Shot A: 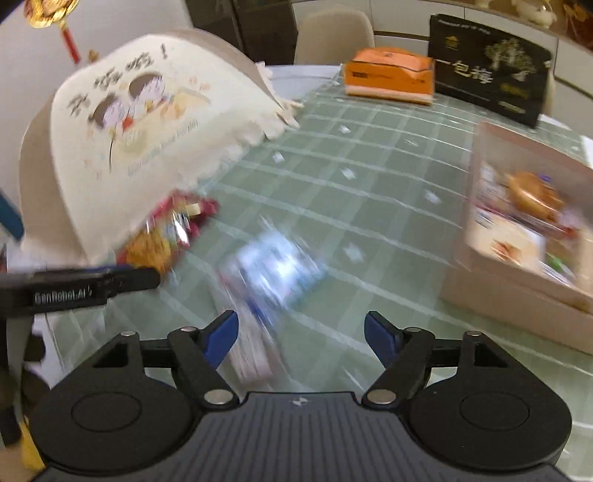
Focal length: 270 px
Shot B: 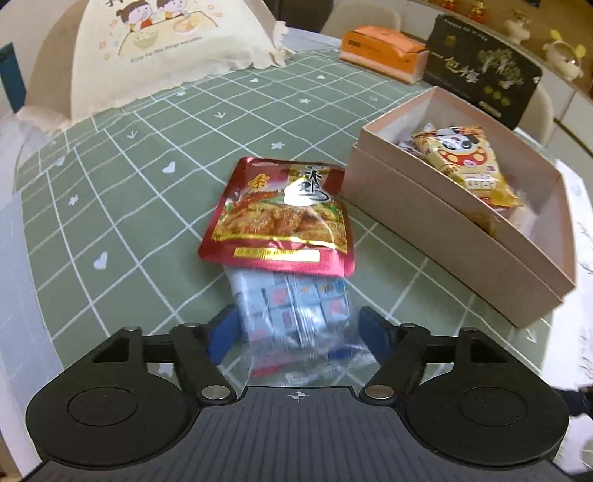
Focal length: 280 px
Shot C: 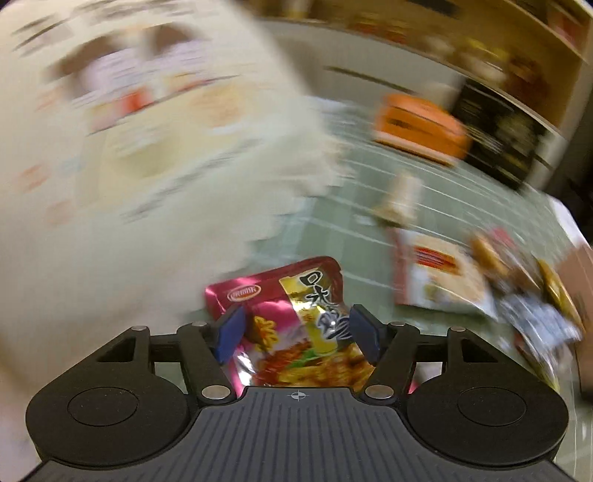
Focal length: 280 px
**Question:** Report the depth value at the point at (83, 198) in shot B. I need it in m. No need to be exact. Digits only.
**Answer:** 0.21

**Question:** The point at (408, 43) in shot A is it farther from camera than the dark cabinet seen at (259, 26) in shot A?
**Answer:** No

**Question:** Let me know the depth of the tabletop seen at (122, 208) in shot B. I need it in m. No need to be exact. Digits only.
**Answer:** 0.21

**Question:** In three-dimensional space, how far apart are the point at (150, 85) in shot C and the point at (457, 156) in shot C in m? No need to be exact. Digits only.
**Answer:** 0.45

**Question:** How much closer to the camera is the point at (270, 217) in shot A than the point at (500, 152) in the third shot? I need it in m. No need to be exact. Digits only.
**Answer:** 0.15

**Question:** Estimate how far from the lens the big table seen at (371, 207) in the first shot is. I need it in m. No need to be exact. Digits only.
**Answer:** 0.27

